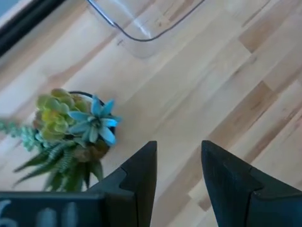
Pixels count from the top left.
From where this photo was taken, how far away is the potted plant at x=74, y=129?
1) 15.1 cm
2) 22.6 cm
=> 2
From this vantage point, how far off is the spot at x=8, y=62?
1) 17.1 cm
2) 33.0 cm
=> 2
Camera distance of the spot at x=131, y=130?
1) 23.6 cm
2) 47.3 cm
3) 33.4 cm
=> 3
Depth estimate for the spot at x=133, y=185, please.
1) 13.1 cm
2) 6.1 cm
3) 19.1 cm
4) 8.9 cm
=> 2
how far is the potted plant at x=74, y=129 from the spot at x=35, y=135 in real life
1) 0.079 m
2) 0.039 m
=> 1
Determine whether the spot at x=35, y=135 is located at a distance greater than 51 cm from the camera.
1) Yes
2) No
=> 2
